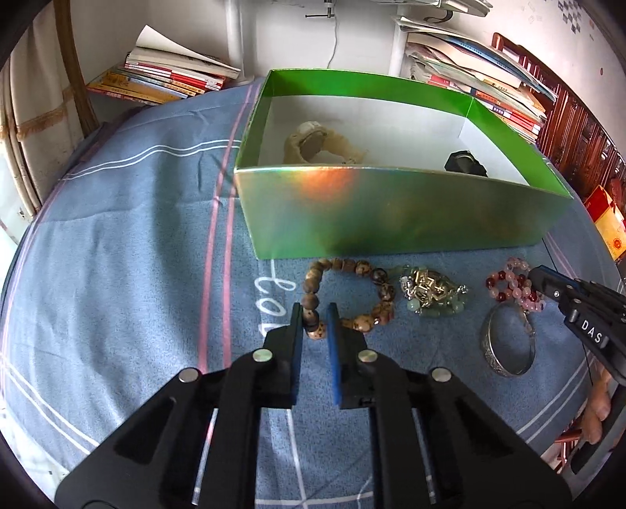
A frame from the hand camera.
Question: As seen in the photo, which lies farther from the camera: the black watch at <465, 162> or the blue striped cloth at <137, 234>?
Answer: The black watch.

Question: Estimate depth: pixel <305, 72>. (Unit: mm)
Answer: 214 millimeters.

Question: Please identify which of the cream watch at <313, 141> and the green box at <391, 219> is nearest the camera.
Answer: The green box.

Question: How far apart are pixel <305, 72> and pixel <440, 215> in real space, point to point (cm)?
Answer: 21.1 centimeters.

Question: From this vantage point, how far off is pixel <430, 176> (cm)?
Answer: 10.3 centimeters.

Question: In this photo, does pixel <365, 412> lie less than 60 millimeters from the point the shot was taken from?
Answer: No.

